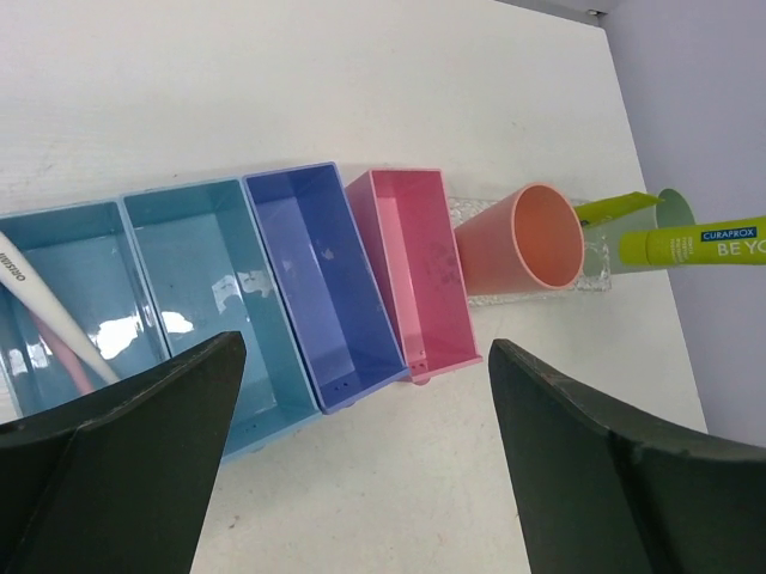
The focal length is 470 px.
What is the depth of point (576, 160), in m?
0.634
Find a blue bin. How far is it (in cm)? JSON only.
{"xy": [352, 355], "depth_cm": 40.2}
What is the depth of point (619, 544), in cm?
6.8
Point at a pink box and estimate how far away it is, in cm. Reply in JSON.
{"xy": [400, 208], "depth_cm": 45.0}
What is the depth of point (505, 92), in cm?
57.7
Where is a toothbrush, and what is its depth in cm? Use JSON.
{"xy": [19, 278], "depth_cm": 24.0}
